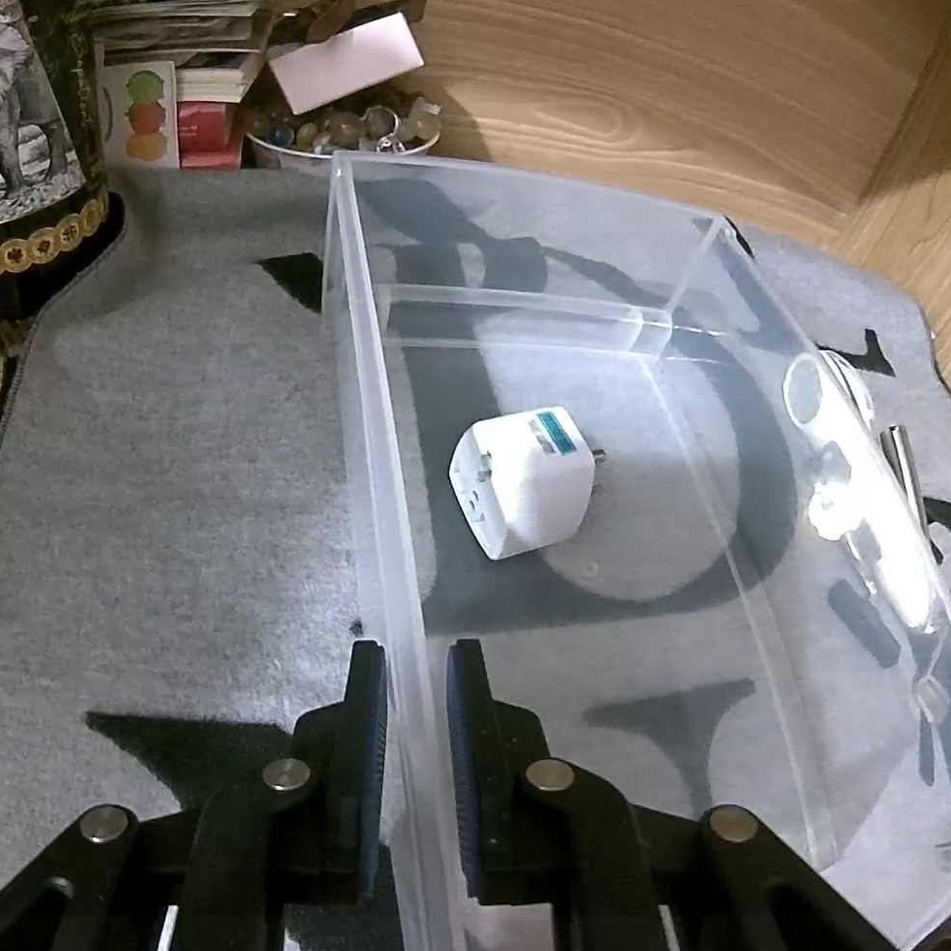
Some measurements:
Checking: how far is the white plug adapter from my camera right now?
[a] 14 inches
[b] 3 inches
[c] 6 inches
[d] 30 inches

[c] 6 inches

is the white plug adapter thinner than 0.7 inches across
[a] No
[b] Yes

[a] No

